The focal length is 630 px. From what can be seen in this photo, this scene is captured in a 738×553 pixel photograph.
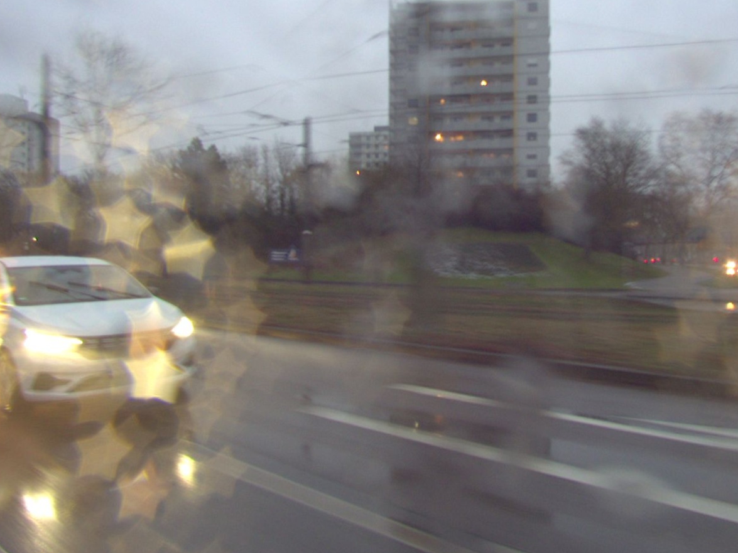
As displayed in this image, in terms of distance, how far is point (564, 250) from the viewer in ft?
176

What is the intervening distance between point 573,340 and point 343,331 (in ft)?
13.5

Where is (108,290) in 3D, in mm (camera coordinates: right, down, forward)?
(-3259, 161, 8164)

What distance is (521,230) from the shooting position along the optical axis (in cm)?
5581

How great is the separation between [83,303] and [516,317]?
35.9 ft

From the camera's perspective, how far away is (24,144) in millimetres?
29030

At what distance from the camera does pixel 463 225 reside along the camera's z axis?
57.6 meters

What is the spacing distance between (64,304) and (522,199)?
5694cm

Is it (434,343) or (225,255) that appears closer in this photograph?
(434,343)

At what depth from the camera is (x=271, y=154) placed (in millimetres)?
72853

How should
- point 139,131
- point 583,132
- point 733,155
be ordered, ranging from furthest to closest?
point 733,155, point 583,132, point 139,131

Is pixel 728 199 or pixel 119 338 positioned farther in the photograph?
pixel 728 199

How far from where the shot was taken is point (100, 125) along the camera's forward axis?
19.3 m

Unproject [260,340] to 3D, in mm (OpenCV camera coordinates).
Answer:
(-1966, 1143, 11782)

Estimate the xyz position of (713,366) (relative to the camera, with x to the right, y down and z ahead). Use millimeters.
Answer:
(3911, 1001, 6884)

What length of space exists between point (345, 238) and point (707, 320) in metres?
43.7

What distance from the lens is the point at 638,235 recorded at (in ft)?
160

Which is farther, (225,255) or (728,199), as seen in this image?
(728,199)

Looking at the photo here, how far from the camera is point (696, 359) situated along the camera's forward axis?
731 cm

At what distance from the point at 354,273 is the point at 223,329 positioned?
3708cm

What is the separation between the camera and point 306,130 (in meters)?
31.8

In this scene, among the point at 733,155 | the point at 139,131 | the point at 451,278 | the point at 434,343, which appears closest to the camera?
the point at 434,343

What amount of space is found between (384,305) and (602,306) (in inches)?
289
